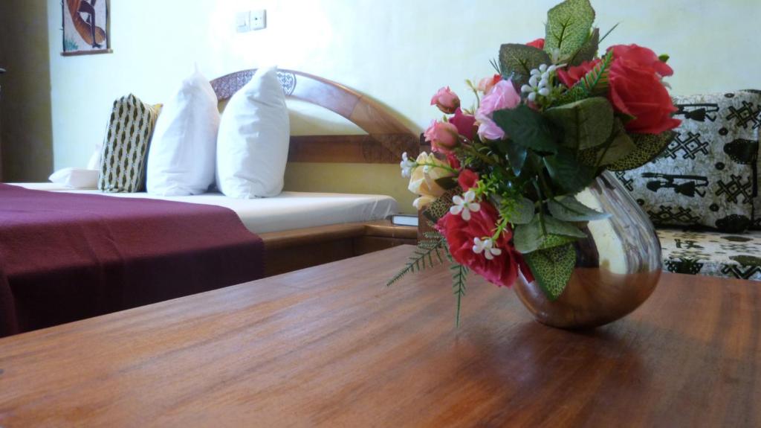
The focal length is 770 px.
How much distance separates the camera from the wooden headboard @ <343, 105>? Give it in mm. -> 3637 mm
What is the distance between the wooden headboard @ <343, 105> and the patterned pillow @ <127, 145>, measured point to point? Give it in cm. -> 103.1 cm
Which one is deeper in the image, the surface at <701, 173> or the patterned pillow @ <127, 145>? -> The patterned pillow @ <127, 145>
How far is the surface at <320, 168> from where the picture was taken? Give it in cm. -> 384.9 cm
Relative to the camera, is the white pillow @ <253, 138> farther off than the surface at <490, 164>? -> Yes
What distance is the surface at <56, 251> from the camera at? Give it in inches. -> 90.5 in
